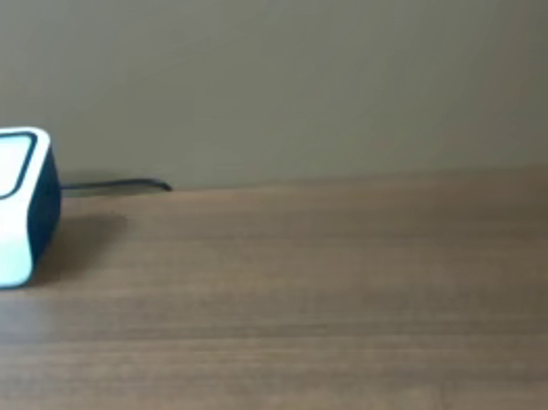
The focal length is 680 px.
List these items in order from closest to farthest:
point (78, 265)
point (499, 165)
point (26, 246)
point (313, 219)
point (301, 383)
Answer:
point (301, 383) → point (26, 246) → point (78, 265) → point (313, 219) → point (499, 165)

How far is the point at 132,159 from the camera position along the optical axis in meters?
0.631

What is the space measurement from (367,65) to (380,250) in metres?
0.169

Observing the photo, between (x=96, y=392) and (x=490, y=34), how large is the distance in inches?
16.42

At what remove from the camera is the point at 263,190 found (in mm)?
626

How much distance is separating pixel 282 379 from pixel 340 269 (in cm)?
12.3

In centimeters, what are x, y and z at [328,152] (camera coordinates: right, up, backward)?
(4.9, 4.8, -62.2)

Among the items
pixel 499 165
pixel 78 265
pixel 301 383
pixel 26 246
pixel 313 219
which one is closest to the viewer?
pixel 301 383

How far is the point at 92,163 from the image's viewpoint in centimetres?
63.5

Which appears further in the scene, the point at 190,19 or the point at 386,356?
the point at 190,19

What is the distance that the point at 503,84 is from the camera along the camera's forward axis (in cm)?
58.6

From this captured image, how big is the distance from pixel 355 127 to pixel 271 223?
0.121 m

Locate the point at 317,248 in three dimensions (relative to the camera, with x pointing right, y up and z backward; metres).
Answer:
(0.033, -0.034, -0.521)

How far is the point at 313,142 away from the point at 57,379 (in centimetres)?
31.6

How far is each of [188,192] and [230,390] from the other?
0.283 metres

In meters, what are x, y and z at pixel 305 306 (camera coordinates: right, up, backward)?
(0.021, -0.068, -0.453)

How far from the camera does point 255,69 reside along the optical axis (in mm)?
587

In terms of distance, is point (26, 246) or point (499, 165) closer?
point (26, 246)

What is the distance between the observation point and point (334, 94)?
0.596 m

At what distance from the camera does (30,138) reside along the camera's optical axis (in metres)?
0.548

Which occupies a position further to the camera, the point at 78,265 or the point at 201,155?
the point at 201,155

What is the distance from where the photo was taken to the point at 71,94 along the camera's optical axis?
603 millimetres

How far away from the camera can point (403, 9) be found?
0.559m
